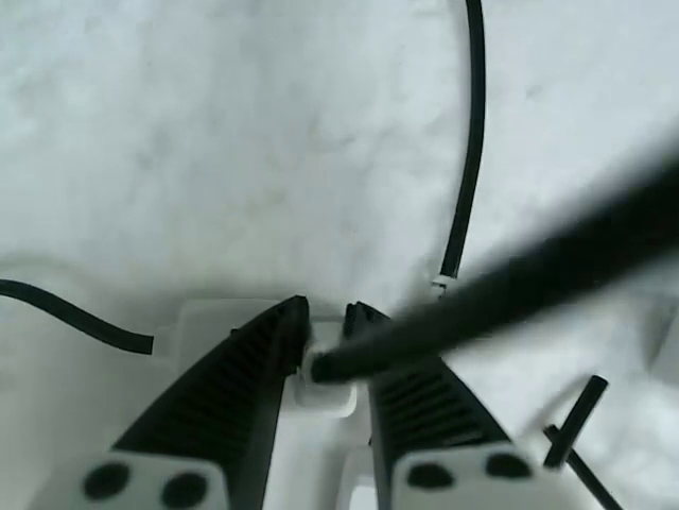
### Is the gap between the camera and the white two-prong plug near 330,390 smaller than 0.068m?
[1] No [2] Yes
[1] No

### Work out how far the white outlet block near 203,320 is from the camera's viewpoint.
[1] 0.134m [2] 0.015m [3] 0.064m [4] 0.031m
[1] 0.134m

### What's the camera depth reading for pixel 306,100?
[1] 0.080m [2] 0.239m [3] 0.138m [4] 0.412m
[3] 0.138m

### From where this photo was taken, how far away is pixel 375,157?
[1] 0.256m [2] 0.139m [3] 0.075m
[2] 0.139m

### Distance of pixel 84,366 from the lens?
[1] 0.135m [2] 0.086m [3] 0.055m [4] 0.213m
[1] 0.135m

